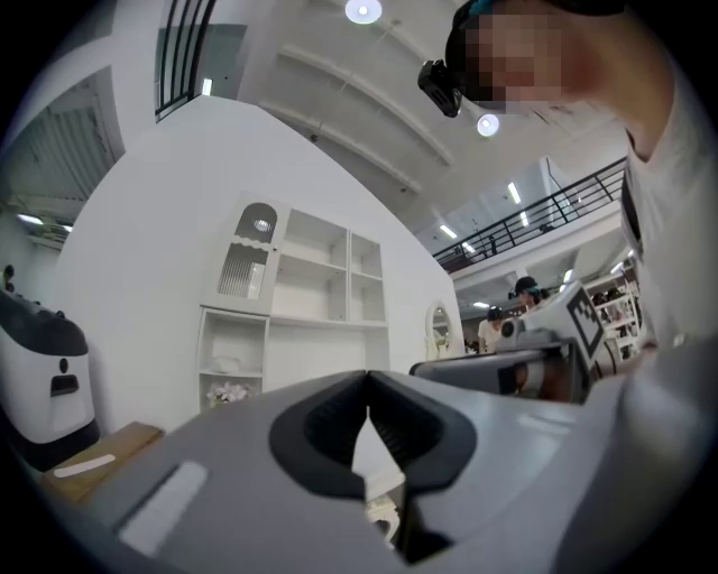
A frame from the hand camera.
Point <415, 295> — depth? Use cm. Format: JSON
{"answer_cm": 175.8}
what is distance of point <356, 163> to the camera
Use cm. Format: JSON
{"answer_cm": 420.1}
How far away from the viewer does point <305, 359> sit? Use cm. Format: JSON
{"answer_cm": 94.1}
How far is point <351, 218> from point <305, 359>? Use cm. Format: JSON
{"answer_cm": 126.0}
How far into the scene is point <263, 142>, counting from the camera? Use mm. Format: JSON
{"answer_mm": 1158}
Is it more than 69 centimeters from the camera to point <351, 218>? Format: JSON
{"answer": true}
